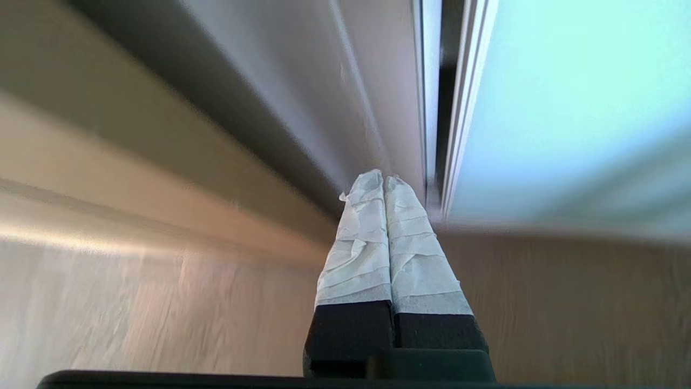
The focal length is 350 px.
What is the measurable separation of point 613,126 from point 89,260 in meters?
1.326

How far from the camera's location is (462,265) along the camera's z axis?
84.0 centimetres

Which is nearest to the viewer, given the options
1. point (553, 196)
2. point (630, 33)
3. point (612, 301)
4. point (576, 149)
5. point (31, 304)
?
point (630, 33)

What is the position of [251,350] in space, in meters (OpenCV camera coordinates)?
(-0.241, 0.381, 0.885)

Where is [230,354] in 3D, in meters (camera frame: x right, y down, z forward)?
(-0.299, 0.394, 0.896)

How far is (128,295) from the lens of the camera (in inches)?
40.04

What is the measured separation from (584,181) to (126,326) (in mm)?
1153

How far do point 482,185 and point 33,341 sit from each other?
1335 millimetres

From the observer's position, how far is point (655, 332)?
2.386 ft

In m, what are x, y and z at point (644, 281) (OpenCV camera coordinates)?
(0.644, 0.175, 0.756)

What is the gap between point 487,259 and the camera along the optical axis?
32.80 inches

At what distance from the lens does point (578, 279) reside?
78.3 centimetres

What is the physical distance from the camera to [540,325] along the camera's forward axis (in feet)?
2.536

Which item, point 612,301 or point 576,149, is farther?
point 612,301

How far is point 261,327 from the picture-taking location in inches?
35.04

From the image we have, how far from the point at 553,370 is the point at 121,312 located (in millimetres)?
1126

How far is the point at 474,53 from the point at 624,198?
0.458 metres

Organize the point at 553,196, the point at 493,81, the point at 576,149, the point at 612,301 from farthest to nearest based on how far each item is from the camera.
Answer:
the point at 612,301
the point at 553,196
the point at 576,149
the point at 493,81

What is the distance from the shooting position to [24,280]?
1.122m

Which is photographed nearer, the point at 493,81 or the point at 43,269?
the point at 493,81

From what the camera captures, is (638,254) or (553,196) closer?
(553,196)

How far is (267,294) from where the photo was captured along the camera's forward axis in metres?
0.908

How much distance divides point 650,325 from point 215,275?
1019 millimetres
